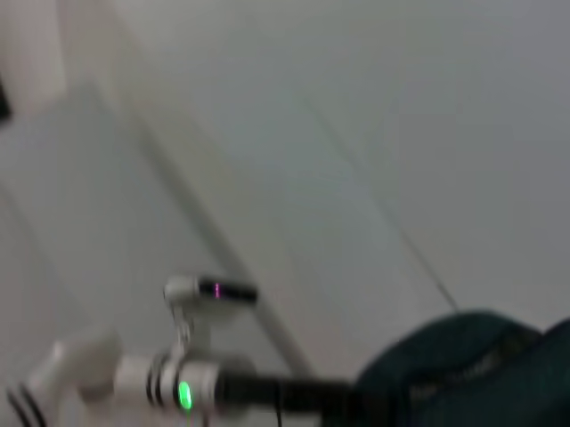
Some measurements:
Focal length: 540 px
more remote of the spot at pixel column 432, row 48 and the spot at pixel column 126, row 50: spot at pixel column 126, row 50
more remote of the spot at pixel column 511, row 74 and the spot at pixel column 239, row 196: spot at pixel column 239, row 196
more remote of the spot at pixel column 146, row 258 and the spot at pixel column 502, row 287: spot at pixel column 146, row 258
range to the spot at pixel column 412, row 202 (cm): 67
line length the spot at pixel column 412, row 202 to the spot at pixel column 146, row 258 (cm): 97
